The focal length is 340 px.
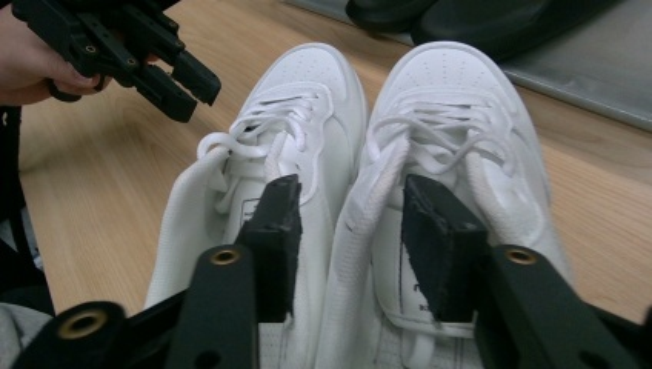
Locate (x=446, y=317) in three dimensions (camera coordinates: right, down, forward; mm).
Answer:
(28, 31, 77)

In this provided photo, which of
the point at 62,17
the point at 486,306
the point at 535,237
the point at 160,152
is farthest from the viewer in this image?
the point at 160,152

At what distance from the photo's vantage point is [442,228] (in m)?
0.075

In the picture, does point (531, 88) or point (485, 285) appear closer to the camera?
point (485, 285)

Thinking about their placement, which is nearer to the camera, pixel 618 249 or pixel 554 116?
pixel 618 249

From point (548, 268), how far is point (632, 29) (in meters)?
0.306

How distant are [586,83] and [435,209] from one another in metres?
0.239

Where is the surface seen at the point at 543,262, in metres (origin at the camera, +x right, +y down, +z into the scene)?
(0.045, 0.016, 0.068)

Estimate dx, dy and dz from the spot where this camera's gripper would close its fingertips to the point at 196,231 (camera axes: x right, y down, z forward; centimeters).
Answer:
(-6.3, 1.3, 2.8)

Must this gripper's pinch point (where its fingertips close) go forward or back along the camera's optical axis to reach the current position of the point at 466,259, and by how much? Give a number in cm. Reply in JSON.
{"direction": "back", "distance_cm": 3.9}

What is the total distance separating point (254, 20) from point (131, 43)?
0.196 m

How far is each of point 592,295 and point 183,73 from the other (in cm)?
30.0

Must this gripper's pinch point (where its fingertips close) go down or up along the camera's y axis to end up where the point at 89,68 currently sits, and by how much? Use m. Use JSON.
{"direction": "up", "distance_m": 0.080}

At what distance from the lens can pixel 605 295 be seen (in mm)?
170

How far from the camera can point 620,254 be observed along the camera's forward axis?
179 millimetres

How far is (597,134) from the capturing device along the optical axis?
8.71 inches

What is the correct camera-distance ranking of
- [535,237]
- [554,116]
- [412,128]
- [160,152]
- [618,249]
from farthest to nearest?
1. [160,152]
2. [554,116]
3. [618,249]
4. [412,128]
5. [535,237]

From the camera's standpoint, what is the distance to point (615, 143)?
0.704 feet

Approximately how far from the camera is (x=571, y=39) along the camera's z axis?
0.267 meters

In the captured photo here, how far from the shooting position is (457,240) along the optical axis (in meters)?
0.072

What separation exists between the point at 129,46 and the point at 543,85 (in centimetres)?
31.7

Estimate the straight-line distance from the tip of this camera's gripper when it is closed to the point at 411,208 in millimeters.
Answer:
25

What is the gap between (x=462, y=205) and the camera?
83 millimetres

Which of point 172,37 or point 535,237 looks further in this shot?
point 172,37

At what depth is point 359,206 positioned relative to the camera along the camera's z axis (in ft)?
0.347

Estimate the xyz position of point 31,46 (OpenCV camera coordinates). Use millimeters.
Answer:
(-214, -100, 242)

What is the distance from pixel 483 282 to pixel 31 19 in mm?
281
